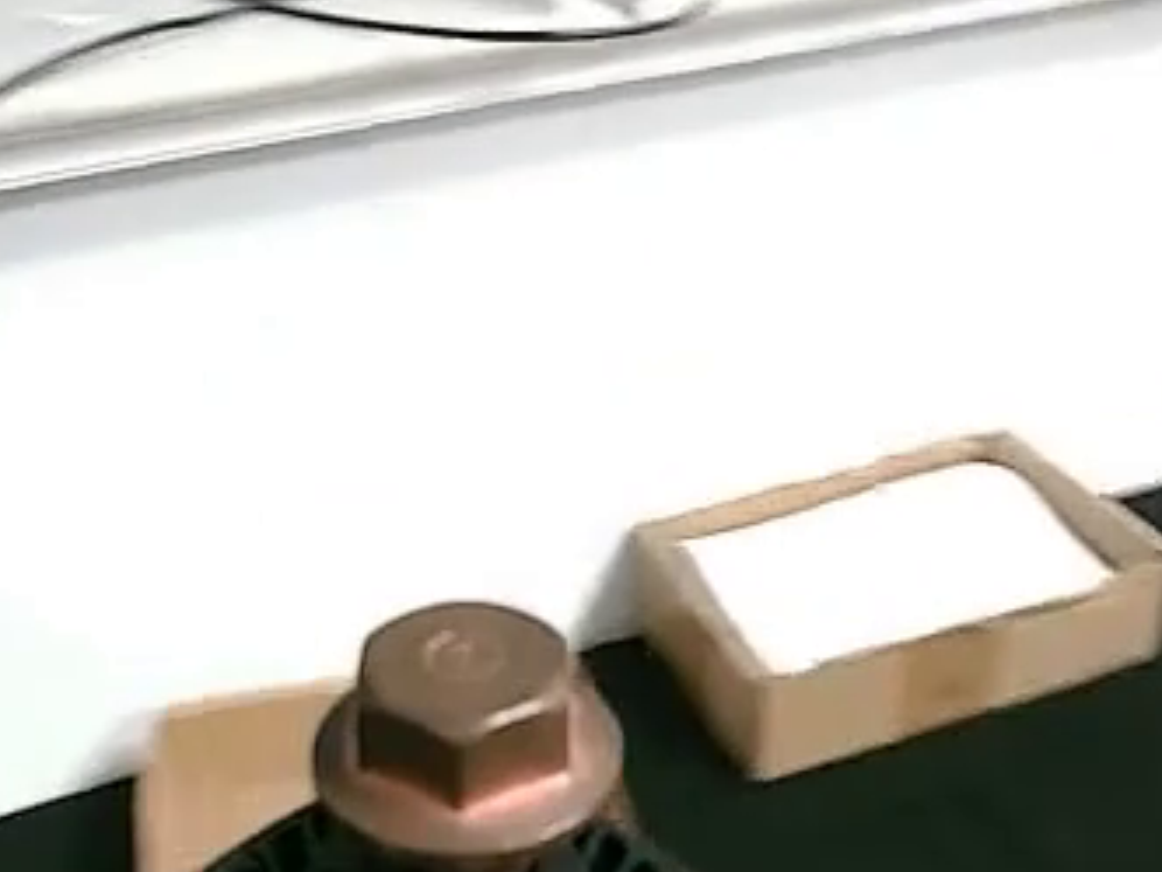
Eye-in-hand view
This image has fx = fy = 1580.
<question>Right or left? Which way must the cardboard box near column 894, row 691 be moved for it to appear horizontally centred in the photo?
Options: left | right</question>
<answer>left</answer>
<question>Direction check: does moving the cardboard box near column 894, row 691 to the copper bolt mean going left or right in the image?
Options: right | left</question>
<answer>left</answer>
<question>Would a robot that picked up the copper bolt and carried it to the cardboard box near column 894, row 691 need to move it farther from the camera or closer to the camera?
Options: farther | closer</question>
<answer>farther</answer>
